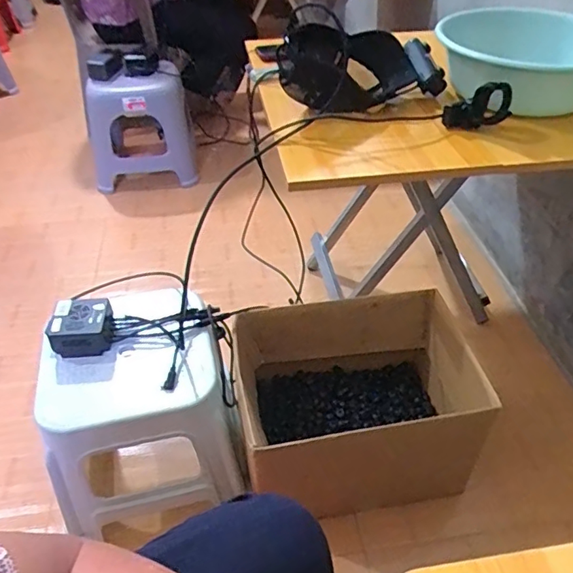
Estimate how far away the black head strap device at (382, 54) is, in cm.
89.9
